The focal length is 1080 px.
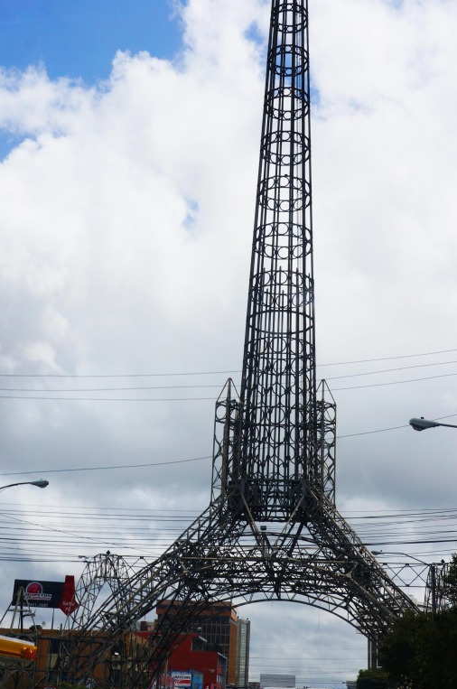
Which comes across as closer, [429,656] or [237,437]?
[429,656]

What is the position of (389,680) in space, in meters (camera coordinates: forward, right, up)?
(65.59, 9.86, -20.56)

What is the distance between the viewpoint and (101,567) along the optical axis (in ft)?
196

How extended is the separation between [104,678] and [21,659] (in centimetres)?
1681

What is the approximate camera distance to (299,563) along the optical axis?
57621mm

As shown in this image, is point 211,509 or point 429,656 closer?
point 429,656

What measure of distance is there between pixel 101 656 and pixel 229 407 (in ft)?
50.6

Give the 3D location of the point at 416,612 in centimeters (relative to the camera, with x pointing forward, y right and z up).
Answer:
(5537, 972, -1385)

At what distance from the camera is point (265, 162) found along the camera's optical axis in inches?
2383

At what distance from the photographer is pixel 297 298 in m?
59.0

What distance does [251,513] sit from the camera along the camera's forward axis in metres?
59.5

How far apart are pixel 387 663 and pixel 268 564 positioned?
8.13 m

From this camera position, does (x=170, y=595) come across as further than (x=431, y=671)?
Yes

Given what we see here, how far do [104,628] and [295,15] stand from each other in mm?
36153

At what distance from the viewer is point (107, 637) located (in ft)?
196

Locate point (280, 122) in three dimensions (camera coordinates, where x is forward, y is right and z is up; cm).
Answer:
(6082, 293, 1252)

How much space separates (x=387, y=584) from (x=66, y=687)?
17911 mm

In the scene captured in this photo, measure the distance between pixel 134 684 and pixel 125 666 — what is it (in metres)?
1.54

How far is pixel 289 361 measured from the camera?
194ft

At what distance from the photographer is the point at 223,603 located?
6657cm

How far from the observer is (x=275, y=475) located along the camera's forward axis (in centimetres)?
6027
